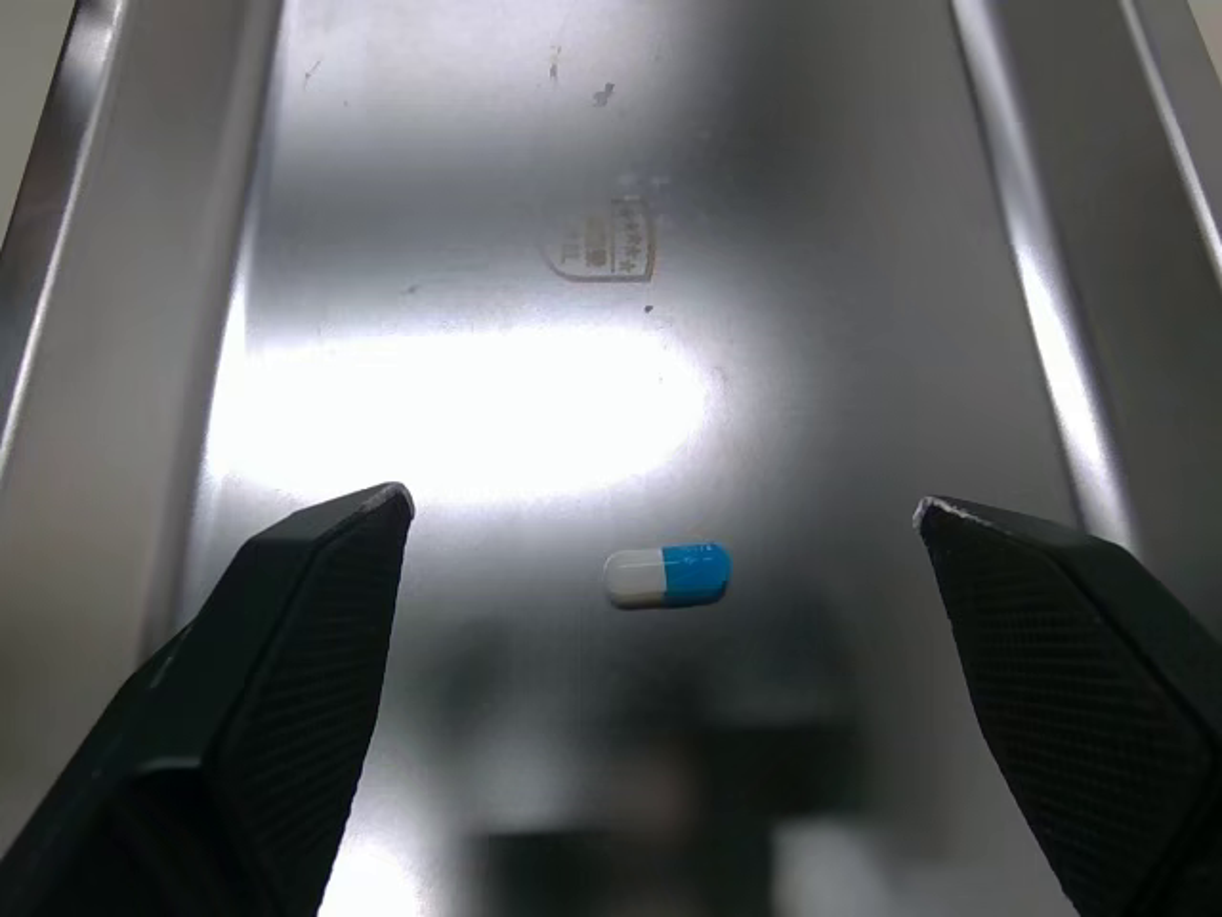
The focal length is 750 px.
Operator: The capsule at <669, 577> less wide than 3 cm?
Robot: Yes.
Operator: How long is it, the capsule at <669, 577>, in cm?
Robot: 2.1 cm.
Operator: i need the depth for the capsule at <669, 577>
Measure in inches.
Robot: 4.9 in.
